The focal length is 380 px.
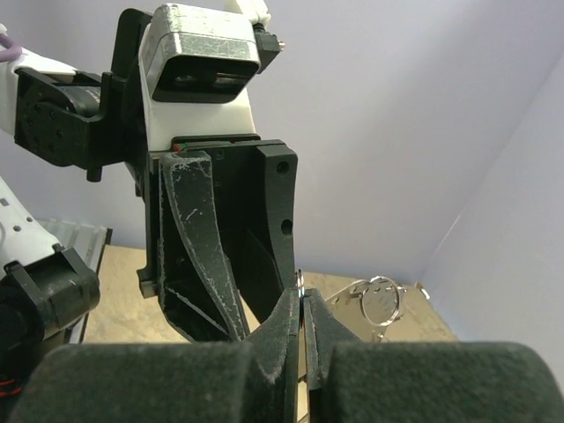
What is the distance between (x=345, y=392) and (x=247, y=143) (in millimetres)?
180

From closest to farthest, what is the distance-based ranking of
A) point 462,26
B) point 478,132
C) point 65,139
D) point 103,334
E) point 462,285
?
point 65,139
point 103,334
point 462,26
point 478,132
point 462,285

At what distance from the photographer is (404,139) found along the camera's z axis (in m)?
0.763

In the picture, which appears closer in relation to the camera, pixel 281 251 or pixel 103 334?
pixel 281 251

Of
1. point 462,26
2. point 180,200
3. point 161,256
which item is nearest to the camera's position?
point 180,200

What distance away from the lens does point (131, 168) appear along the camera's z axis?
280 mm

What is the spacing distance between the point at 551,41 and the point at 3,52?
2.922 feet

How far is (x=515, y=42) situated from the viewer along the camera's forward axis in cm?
71.5

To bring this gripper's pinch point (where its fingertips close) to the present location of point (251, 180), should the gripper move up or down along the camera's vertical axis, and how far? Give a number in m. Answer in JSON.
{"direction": "up", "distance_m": 0.045}

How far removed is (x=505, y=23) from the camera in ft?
2.262

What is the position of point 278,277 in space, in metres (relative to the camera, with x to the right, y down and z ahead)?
(-0.001, 0.035, 0.202)

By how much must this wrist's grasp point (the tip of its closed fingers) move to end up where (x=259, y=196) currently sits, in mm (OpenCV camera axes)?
(-20, -36, 58)

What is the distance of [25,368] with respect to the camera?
41.1 centimetres

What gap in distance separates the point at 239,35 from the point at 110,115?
14.6 cm

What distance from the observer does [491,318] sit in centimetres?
76.8

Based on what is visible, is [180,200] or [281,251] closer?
[180,200]

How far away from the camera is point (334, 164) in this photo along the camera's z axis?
755 mm

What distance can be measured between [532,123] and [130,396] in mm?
935

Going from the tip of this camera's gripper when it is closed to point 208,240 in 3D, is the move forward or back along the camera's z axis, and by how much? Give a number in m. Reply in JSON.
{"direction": "forward", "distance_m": 0.037}

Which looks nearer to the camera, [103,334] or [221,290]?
[221,290]

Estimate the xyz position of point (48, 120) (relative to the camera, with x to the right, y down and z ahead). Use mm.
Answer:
(-164, -64, 279)

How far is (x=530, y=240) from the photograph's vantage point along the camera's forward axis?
726mm

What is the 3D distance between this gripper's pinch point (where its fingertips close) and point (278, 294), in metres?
0.059

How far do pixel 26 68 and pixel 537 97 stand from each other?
88.2 centimetres

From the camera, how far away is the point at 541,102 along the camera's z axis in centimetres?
76.0

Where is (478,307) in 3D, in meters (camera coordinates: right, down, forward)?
(0.428, 0.209, 0.803)

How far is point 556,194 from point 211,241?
2.487 feet
